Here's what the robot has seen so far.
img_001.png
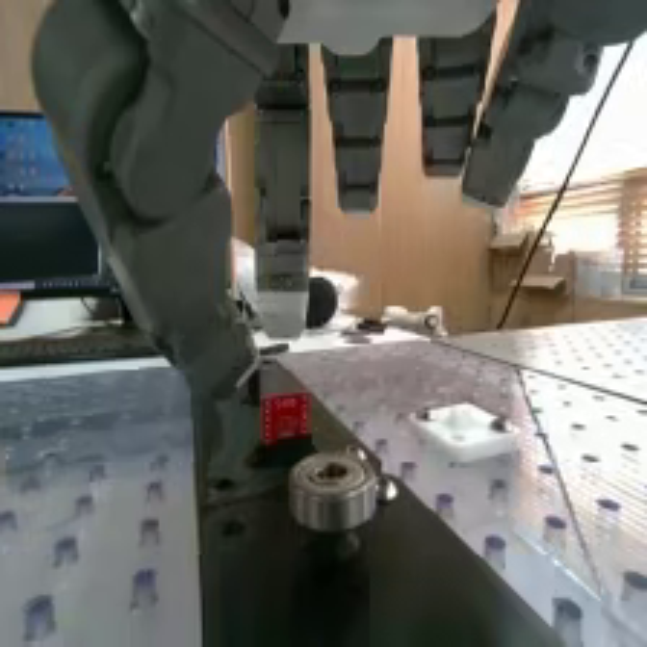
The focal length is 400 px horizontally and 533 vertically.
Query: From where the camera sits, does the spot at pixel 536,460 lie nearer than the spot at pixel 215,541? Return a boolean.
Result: false
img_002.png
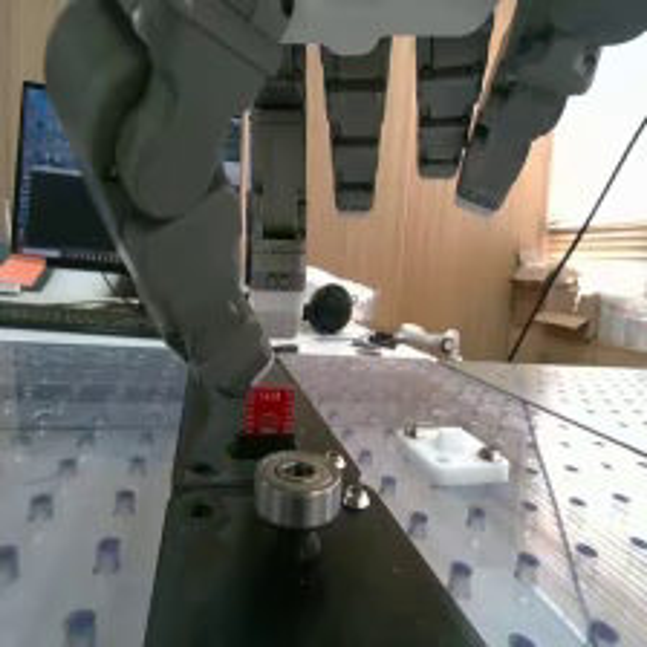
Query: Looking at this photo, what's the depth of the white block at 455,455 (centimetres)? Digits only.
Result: 17.7
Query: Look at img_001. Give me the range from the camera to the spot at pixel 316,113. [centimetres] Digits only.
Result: 262.5
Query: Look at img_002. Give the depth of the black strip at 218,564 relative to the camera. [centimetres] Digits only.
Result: 9.7
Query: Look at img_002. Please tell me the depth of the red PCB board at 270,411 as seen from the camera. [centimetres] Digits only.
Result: 15.6
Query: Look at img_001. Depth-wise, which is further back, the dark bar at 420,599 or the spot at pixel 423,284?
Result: spot at pixel 423,284
